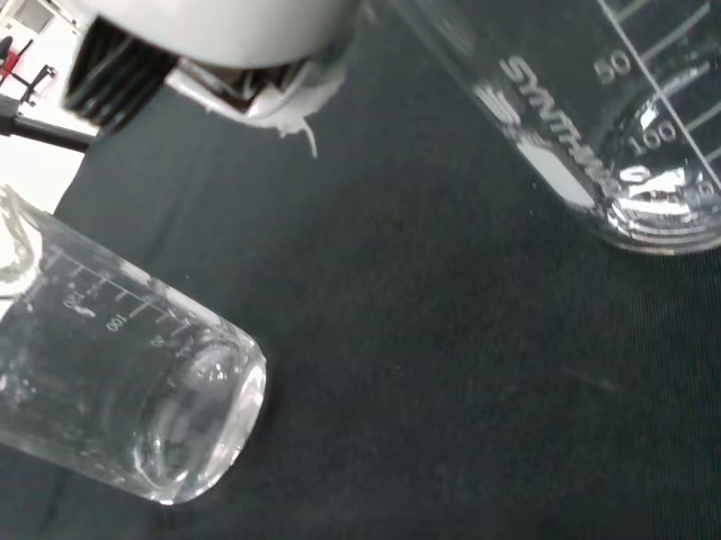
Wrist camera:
Judging by eye, point (697, 488) is 12.6 centimetres from the camera.
In this image, the depth of point (337, 407) is roughly 20.6 centimetres.
The straight-line distance between point (121, 467) and point (170, 358) is 3.6 centimetres.
The z-distance from the camera to point (170, 358) is 21.6 centimetres.
Point (121, 467) sits 21.2 centimetres from the camera.
Going straight from point (337, 407) to point (385, 277) covers 4.5 centimetres.
The z-distance from the camera to point (167, 325) is 21.7 centimetres.
Comparing point (590, 199) and point (385, 277), the more distant object is point (385, 277).
